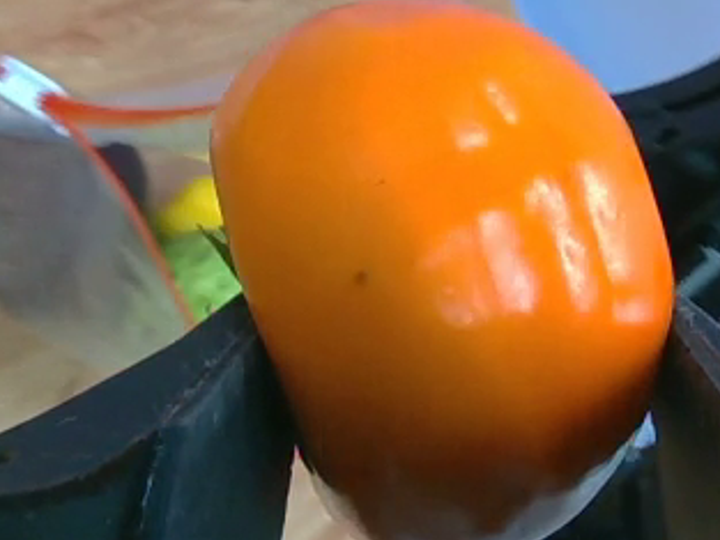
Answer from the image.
The true width of the orange toy fruit is 5 centimetres.
